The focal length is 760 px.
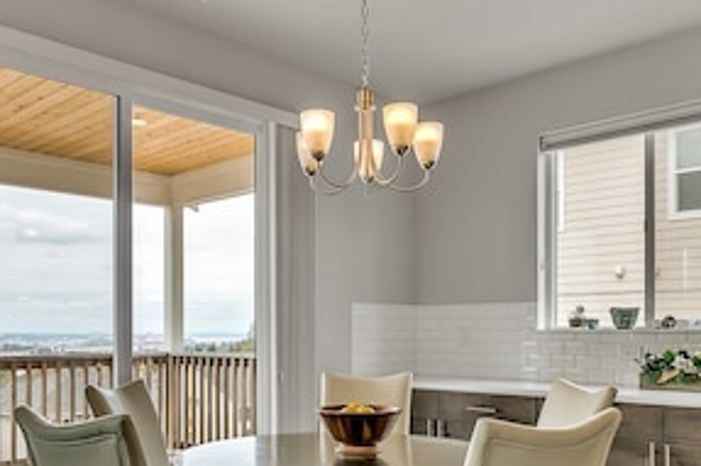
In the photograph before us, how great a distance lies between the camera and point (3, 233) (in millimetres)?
3269

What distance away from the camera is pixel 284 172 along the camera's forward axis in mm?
4290

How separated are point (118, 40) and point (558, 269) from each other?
2.70 m

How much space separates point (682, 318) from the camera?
155 inches

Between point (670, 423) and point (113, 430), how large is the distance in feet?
8.34

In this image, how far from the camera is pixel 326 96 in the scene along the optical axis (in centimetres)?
465

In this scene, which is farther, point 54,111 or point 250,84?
point 250,84

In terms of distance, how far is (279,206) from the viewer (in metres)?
4.24

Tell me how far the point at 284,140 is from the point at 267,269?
2.39 ft

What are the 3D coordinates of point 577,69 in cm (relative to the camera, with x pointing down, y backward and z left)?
(-90, -448, -128)

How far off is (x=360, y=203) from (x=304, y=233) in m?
0.57

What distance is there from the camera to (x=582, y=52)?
4.34 meters

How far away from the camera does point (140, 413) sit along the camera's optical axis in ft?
9.08

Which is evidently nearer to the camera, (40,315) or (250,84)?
(40,315)

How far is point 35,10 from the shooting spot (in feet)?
11.0

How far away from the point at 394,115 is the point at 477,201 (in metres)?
2.35

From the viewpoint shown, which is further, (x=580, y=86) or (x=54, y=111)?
(x=580, y=86)

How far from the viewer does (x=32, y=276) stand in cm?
332

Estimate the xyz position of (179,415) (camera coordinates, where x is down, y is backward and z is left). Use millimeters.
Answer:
(941, -3764, 877)

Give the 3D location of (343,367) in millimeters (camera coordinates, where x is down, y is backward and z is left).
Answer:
(825, -4532, 47)

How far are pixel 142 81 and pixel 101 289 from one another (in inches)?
38.8
